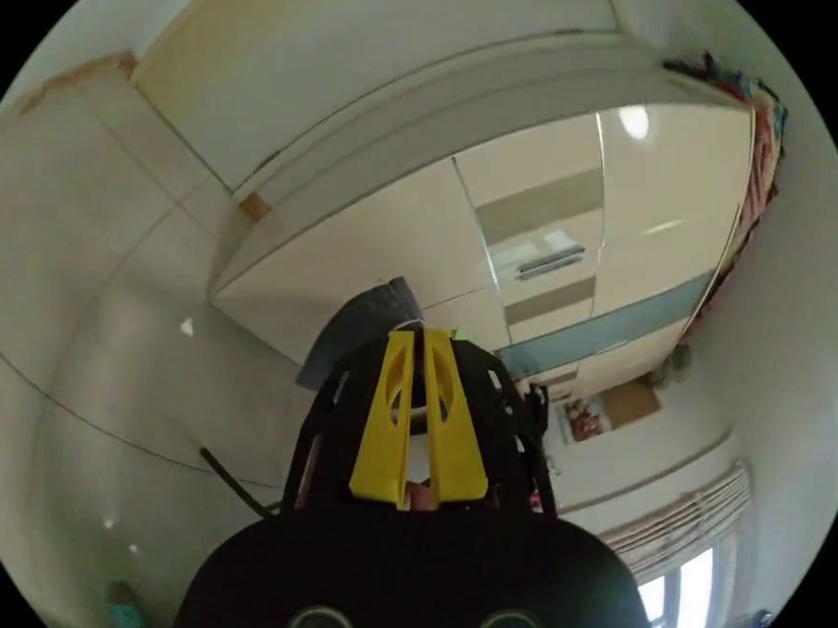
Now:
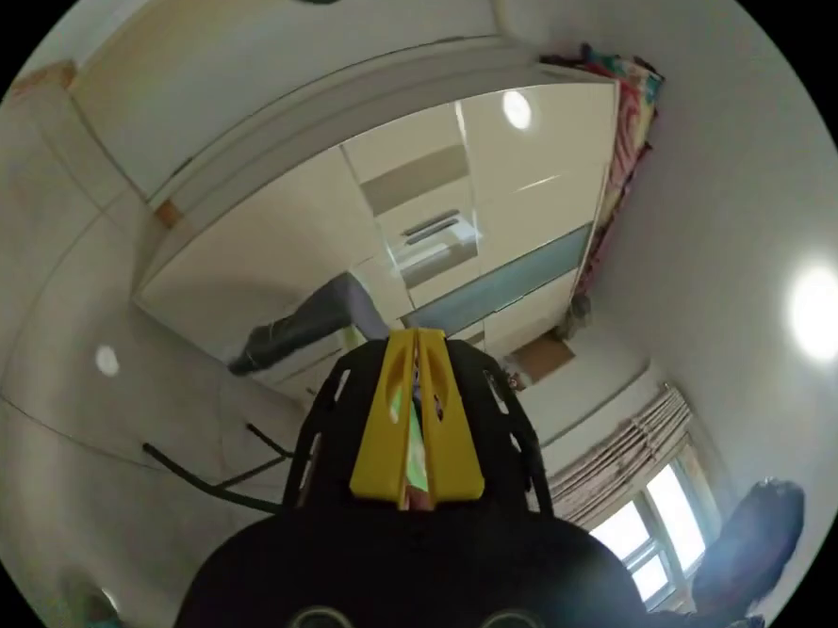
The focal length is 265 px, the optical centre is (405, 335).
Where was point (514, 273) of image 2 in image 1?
[623, 317]
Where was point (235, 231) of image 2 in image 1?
[325, 244]
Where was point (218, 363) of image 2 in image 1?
[294, 364]
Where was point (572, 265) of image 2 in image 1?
[685, 312]
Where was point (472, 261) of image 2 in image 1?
[586, 302]
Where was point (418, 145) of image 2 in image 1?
[552, 166]
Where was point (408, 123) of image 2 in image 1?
[544, 139]
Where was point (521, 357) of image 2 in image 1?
[607, 399]
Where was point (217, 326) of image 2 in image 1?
[297, 334]
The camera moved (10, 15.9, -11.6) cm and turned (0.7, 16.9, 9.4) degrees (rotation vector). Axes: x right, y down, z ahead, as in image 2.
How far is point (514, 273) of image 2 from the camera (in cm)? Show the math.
Match in image 1: (623, 317)
Lens distortion: too large to triangulate
Depth ≈ 169.0 cm
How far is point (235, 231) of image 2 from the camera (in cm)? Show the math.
Match in image 1: (325, 244)
Lens distortion: too large to triangulate
Depth ≈ 78.9 cm
